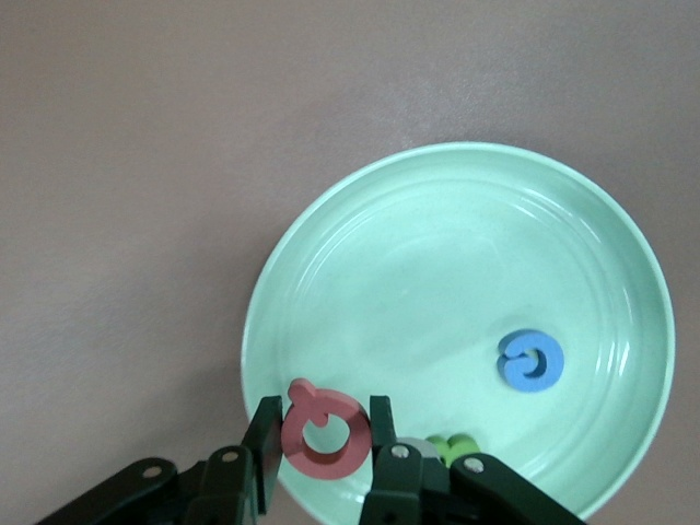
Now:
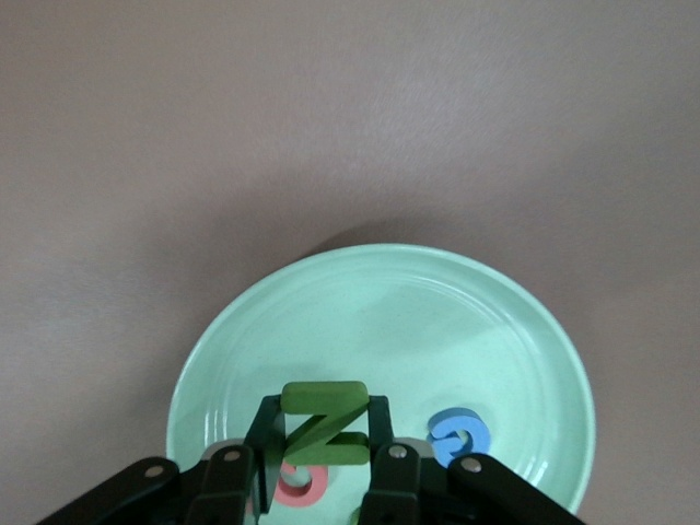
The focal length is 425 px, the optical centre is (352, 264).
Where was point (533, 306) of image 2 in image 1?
[609, 207]
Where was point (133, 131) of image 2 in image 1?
[209, 47]
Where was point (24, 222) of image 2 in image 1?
[96, 138]
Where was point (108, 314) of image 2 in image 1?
[174, 233]
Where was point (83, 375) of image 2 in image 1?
[145, 298]
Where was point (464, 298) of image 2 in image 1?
[534, 209]
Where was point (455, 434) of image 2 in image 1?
[526, 356]
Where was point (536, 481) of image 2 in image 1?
[612, 404]
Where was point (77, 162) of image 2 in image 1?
[151, 78]
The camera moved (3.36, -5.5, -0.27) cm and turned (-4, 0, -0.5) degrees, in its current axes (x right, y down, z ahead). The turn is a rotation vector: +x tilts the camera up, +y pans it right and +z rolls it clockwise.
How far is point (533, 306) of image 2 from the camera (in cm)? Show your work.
Match in image 1: (609, 207)
Lens distortion: small
Corrected for the turn = (609, 207) rotated by (4, 0, 0.5) degrees = (613, 179)
Shift in y = 179 − 306 = -127 px
Pixels from centre = 179 − 264 = -85 px
Depth = (focal length × move down − pixels from centre × move ahead) / shift = (425 × (-5.5) − (-85) × (-0.27)) / (-127) = (-2337.5 − 22.95) / (-127) = -2360.45 / (-127) = 18.6 cm
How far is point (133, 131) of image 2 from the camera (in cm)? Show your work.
Match in image 1: (209, 47)
Lens distortion: small
Corrected for the turn = (209, 47) rotated by (4, 0, 0.5) degrees = (205, 7)
Shift in y = 7 − 131 = -124 px
Pixels from centre = 7 − 264 = -257 px
Depth = (focal length × move down − pixels from centre × move ahead) / shift = (425 × (-5.5) − (-257) × (-0.27)) / (-124) = (-2337.5 − 69.39) / (-124) = -2406.89 / (-124) = 19.4 cm
